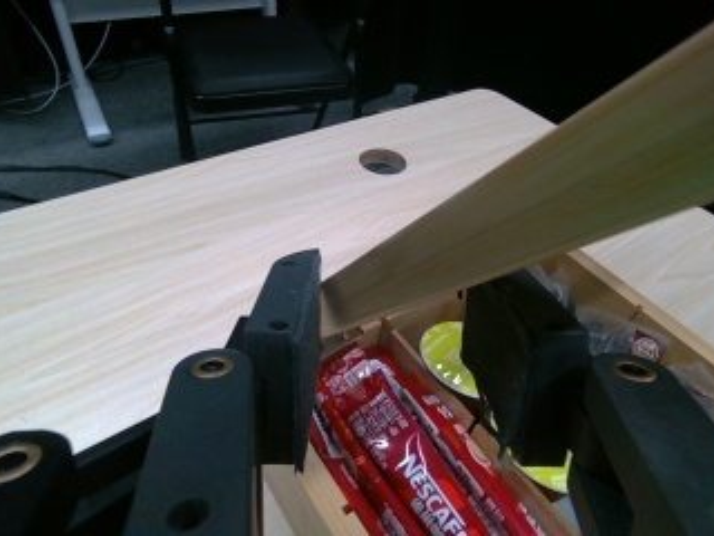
How far apart, point to point, are the spot at (146, 327) and the spot at (608, 289)? Report lengths in millimeters. Format: JSON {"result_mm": 300}
I want to know how far the spot at (179, 322) is from the camera. Report lengths in millimeters. Format: JSON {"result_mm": 333}
How far is the spot at (226, 56) away from the spot at (179, 322)? Report lengths in millimeters. Format: JSON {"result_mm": 994}
